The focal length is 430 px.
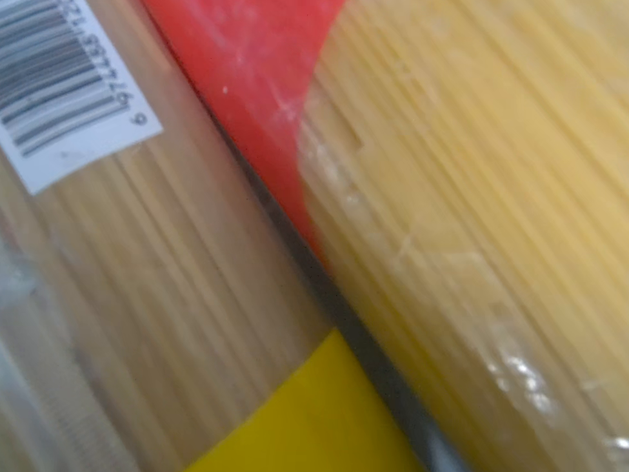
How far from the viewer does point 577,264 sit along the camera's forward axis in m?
0.074

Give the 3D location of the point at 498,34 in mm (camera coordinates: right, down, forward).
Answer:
(30, -31, 81)

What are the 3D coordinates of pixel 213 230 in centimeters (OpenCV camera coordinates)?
(-1.8, -0.1, 7.4)

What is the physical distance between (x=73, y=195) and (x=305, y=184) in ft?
0.126

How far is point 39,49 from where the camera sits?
7.0 cm

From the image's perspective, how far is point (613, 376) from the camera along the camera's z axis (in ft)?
0.232

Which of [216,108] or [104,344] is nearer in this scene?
[104,344]

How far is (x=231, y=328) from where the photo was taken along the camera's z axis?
0.228ft

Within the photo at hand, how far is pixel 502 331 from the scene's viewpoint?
7.2cm

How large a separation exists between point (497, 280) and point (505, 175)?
1.6 centimetres

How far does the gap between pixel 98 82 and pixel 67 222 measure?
2.3cm

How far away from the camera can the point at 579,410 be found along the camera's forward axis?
0.229 ft

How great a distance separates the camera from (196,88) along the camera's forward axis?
0.085 metres

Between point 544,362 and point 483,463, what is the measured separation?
0.82 inches

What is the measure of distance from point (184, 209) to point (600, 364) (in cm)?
7.0

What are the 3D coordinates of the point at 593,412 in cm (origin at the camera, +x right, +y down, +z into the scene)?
(4.2, 2.6, 7.0)

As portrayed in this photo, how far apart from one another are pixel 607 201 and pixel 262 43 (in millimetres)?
61

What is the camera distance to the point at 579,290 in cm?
7.3

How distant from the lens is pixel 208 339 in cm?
6.7
